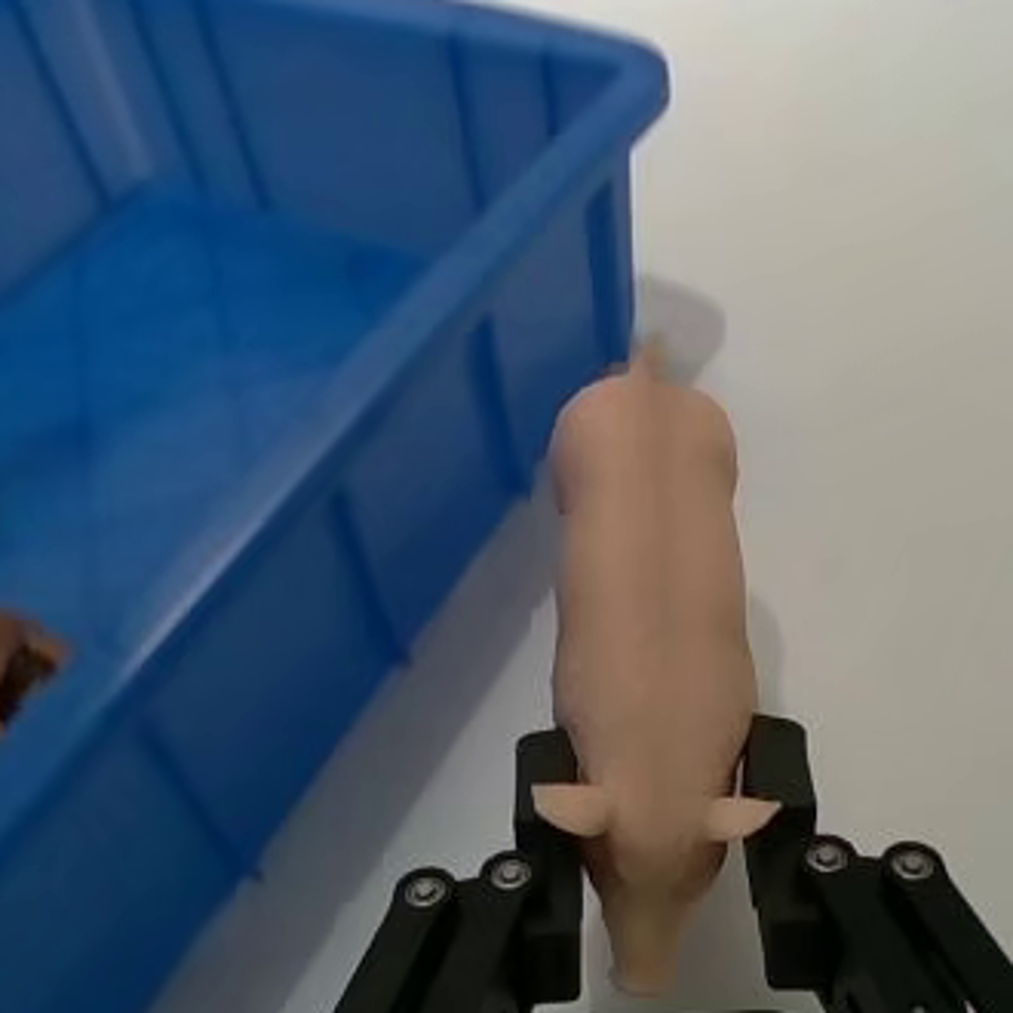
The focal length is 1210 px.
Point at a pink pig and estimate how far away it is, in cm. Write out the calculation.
Location: (652, 658)
Endpoints: (606, 377), (675, 960)
Size in the image = √((675 − 606)² + (960 − 377)²) = 587 px
True size ≈ 8.3 cm
Distance from the camera = focal length × true size ÷ size in the image = 1210 × 8.3 ÷ 587 = 17.1 cm
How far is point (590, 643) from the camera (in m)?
0.167
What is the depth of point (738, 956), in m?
0.197
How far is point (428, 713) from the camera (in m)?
0.231
